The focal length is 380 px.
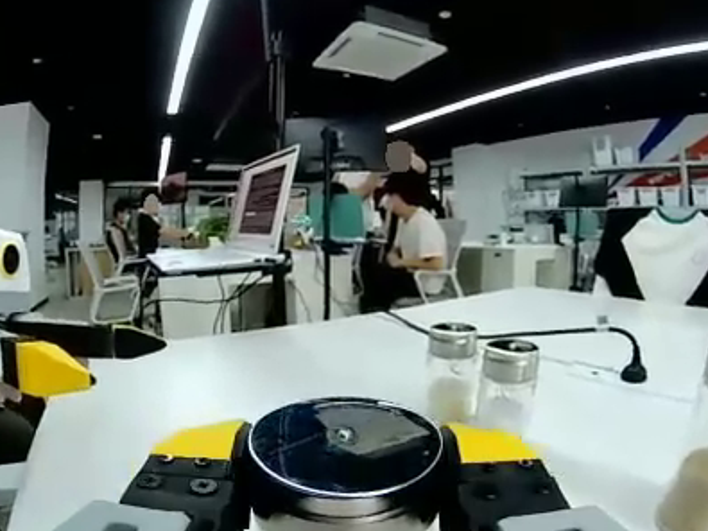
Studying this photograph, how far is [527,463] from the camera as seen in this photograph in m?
0.074

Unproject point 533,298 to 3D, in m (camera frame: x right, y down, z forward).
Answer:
(0.466, 0.088, 0.908)

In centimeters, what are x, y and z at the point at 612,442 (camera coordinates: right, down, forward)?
(22.2, 15.3, 24.4)

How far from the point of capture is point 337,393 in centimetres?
39.6

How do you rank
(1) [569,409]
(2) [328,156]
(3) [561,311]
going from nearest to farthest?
(1) [569,409] < (3) [561,311] < (2) [328,156]

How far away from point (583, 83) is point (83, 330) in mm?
5060

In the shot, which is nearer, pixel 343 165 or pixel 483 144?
pixel 343 165

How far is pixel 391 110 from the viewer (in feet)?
15.421

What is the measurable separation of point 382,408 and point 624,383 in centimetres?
40.7

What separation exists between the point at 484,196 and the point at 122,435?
574.4cm

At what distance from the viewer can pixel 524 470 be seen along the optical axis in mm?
71

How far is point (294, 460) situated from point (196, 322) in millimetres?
2040

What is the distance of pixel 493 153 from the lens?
5381mm

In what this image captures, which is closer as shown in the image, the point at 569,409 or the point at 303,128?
the point at 569,409

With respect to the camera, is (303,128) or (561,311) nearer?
(561,311)

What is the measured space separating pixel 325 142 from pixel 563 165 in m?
4.254

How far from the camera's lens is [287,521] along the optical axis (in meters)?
0.072

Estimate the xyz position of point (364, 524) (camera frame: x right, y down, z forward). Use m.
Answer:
(0.003, 0.056, 0.068)

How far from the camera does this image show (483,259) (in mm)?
3431

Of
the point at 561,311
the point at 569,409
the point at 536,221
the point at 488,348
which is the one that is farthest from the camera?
the point at 536,221

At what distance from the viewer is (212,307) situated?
191.2 centimetres

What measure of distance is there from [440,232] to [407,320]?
1.718m

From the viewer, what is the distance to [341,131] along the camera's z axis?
2097mm
